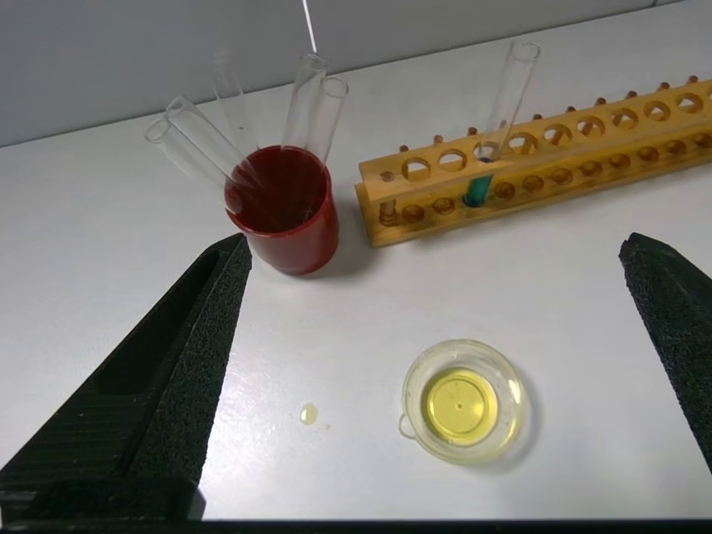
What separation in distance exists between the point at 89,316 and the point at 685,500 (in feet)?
1.674

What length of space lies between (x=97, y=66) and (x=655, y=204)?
0.546 metres

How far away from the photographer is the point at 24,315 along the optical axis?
1.491ft

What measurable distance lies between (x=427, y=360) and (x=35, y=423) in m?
0.325

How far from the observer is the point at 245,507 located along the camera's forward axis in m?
0.368

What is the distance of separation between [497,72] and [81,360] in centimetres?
49.6

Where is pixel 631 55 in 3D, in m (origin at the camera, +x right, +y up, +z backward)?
(0.310, 0.237, -0.506)

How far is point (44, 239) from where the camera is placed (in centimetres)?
48.4

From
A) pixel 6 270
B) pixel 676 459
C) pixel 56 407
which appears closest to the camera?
pixel 676 459

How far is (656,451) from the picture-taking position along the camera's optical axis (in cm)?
34.7

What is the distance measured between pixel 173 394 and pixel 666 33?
2.133 feet

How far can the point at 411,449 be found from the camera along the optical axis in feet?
1.215

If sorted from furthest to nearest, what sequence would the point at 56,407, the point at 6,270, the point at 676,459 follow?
the point at 6,270 → the point at 56,407 → the point at 676,459

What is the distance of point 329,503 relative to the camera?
0.362m

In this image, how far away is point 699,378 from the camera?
86 mm

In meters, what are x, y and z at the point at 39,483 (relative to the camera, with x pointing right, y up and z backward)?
(-0.041, -0.028, -0.066)

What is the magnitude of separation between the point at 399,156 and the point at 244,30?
21.8 centimetres

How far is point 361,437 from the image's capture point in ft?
1.240

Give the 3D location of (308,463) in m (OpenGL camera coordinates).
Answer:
(-0.036, -0.152, -0.375)

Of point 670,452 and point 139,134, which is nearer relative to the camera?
point 670,452

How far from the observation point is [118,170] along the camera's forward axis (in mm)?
509

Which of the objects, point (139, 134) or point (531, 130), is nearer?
point (531, 130)

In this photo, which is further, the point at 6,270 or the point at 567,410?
the point at 6,270
